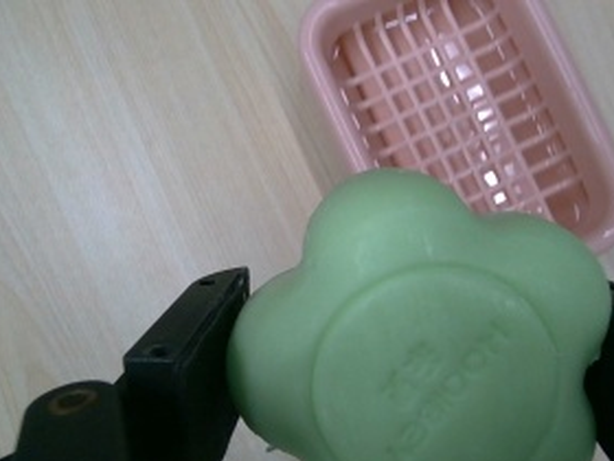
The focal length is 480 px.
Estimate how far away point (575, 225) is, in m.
0.174
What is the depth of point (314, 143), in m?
0.195
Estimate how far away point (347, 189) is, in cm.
7.7
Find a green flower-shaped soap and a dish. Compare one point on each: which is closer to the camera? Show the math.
Green flower-shaped soap: at (417, 363), depth ~ 6.9 cm
Dish: at (461, 104), depth ~ 18.1 cm
Comparison: 6.9 < 18.1
Closer to the camera: green flower-shaped soap
